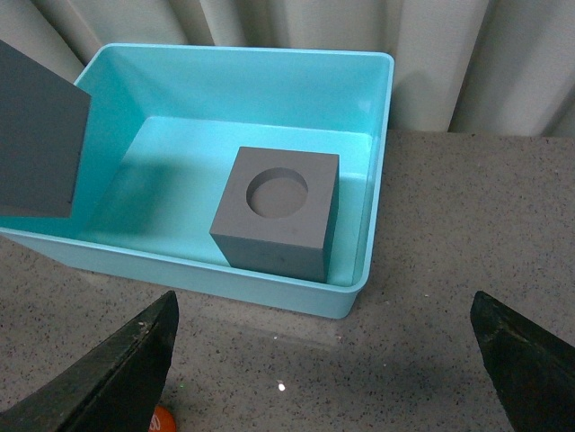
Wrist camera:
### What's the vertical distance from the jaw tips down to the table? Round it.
around 22 cm

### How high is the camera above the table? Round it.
around 32 cm

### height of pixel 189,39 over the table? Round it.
around 10 cm

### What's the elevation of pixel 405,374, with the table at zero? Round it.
around 0 cm

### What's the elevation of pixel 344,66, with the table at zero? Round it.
around 9 cm

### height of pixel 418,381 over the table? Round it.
around 0 cm

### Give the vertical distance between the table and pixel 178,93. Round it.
around 4 cm

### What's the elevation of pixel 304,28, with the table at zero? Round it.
around 11 cm

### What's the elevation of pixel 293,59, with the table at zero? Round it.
around 9 cm

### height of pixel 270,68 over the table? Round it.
around 8 cm

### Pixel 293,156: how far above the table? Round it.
around 8 cm

